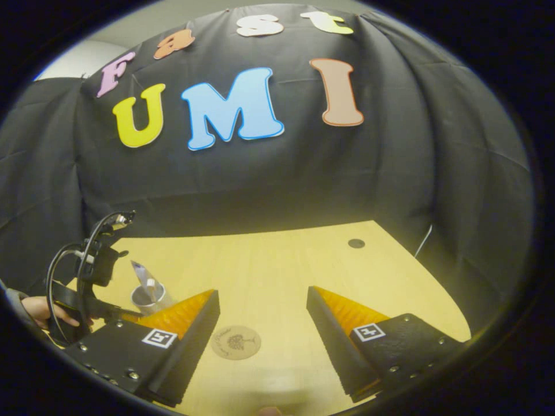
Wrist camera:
Question: Where along the depth axis is the point at [302, 332], counting from the camera? [inches] Tell me briefly.
Answer: Looks like 10.0 inches.

Question: Please tell me whether the point at [242, 278] or the coaster @ [235, 341] is farther from the camera. Tell me briefly.
Answer: the point at [242, 278]

Question: nearer the camera? the point at [382, 290] or the point at [381, 152]
Tell me briefly.
Answer: Closer: the point at [382, 290]

Question: Tell me the distance from the viewpoint to the black cloth wall @ [258, 173]. [inches] Tell me briefly.
Answer: I'd estimate 24.4 inches.

Question: Estimate the distance from the camera to the point at [198, 272]. [inches] Tell me briefly.
Answer: About 17.9 inches from the camera.

